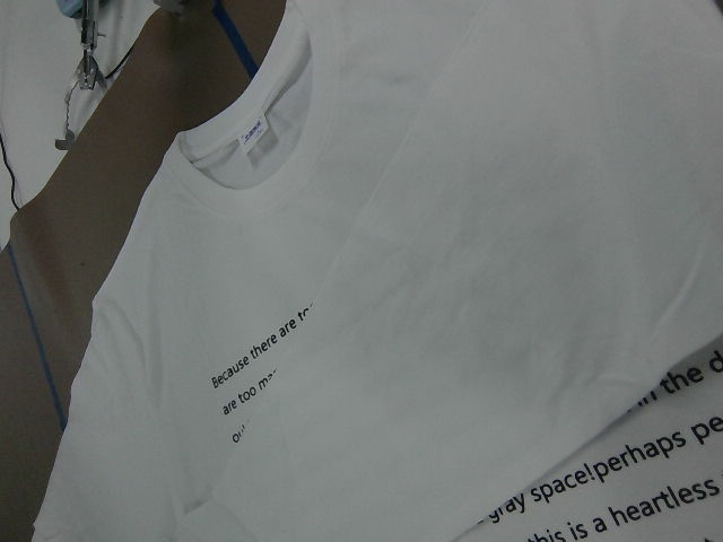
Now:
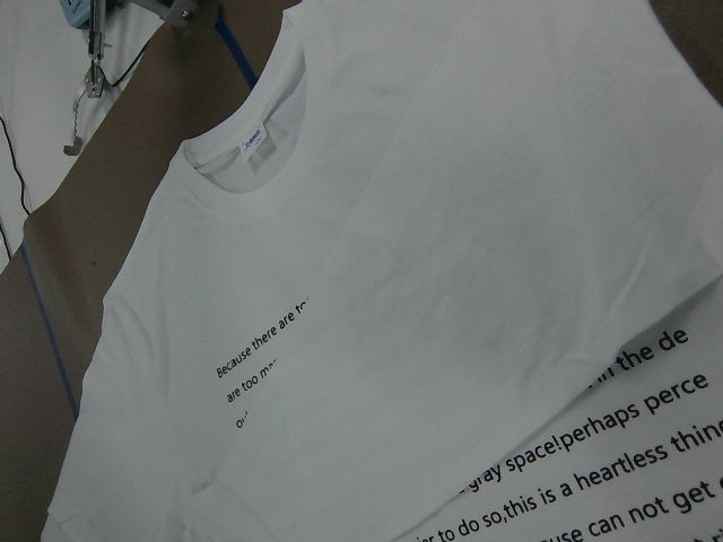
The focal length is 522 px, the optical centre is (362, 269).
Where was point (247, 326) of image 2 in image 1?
[245, 334]
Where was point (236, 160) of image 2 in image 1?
[235, 154]
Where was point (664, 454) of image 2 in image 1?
[715, 490]
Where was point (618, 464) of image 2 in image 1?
[660, 499]
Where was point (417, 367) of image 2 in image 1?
[431, 383]
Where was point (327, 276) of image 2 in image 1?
[332, 281]
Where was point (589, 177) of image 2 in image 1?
[630, 176]
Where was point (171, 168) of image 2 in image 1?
[165, 163]
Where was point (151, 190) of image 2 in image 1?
[144, 186]
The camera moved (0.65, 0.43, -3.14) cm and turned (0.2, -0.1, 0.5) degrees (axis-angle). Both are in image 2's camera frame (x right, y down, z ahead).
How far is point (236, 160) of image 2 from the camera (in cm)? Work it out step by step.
In image 1: (235, 154)
Lens distortion: small
With the camera's turn undone = (235, 154) rotated by (-0.2, 0.1, -0.5) degrees = (235, 157)
Shift in y = 157 − 160 = -3 px, too small to triangulate
Depth by eye ≈ 44.1 cm
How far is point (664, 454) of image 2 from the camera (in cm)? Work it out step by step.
In image 1: (715, 490)
Lens distortion: small
With the camera's turn undone = (715, 490) rotated by (-0.2, 0.1, -0.5) degrees = (719, 489)
Shift in x = 719 − 664 = 55 px
Pixels from centre = 719 − 362 = 357 px
Depth = (focal length × move right − pixels from centre × move ahead) ÷ shift = (522 × 0.65 − 357 × (-3.14)) ÷ 55 = (339.3 − (-1120.98)) ÷ 55 = 1460.28 ÷ 55 = 26.6 cm
